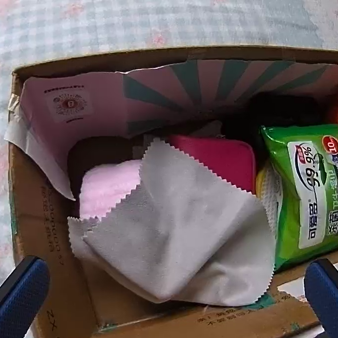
[request] Measure the straight-line distance from the point at (215,56) to the magenta pouch near (217,163).
[A] 39 mm [B] 72 mm
[reply] [B]
[request] Measure the straight-line distance from the green wet-wipe pack near (308,196) to the grey cloth near (178,231).
[A] 95 mm [B] 199 mm
[reply] [A]
[request] Measure the straight-line distance from the point at (217,13) to the point at (55,103).
[A] 438 mm [B] 103 mm [C] 212 mm [D] 50 mm
[reply] [C]
[request] Measure the straight-line distance from the point at (221,15) to the point at (87,178).
[A] 490 mm [B] 108 mm [C] 230 mm
[reply] [C]
[request] Measure the straight-line distance from the point at (120,323) to the point at (8,290).
[A] 266 mm [B] 144 mm
[reply] [B]
